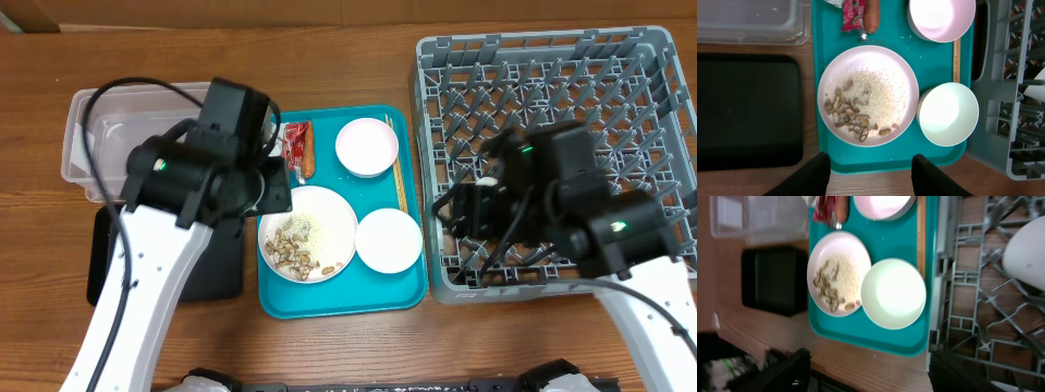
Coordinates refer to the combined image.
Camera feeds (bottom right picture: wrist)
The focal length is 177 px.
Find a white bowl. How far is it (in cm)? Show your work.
Location: (893, 294)
Endpoints: (893, 258), (893, 329)
Apparent size = 329 − 258 = 71 px
Physical size ≈ 12.2 cm
Depth = focal length × physical size / apparent size = 177 × 12.2 / 71 = 30.4 cm
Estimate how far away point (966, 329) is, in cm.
27.7
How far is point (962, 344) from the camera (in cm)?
28.2
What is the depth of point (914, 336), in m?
0.329
